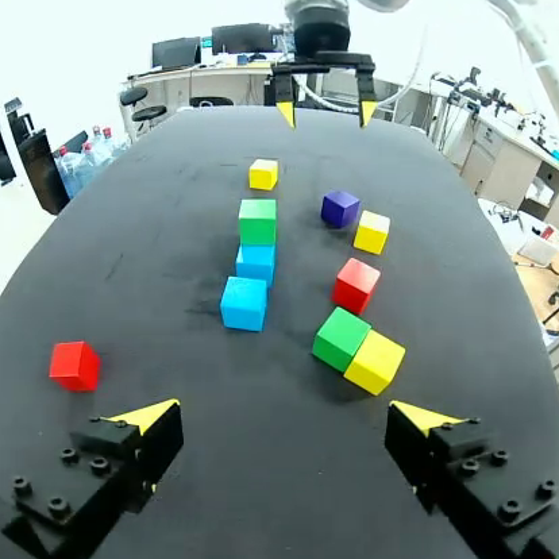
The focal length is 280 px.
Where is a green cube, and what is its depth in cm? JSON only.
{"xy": [340, 336], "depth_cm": 19.5}
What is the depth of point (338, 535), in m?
0.135
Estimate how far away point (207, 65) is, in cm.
182.1
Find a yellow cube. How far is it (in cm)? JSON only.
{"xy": [376, 362], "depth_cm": 18.3}
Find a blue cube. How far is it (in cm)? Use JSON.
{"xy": [245, 299], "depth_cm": 21.0}
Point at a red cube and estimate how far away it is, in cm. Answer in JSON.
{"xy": [358, 278], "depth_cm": 22.7}
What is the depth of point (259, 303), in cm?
20.8
